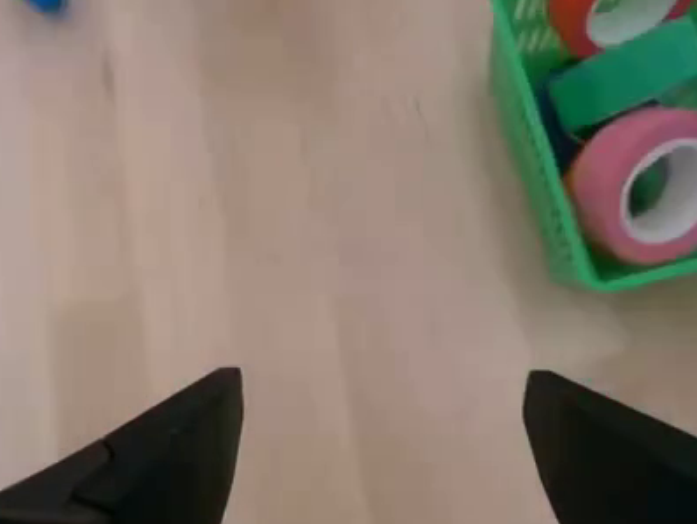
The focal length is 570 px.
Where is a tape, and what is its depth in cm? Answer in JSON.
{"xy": [652, 64], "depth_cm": 22.6}
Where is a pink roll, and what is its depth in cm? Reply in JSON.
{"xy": [648, 238], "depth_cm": 24.3}
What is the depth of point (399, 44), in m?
0.314
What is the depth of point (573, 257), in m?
0.243
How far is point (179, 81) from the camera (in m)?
0.308
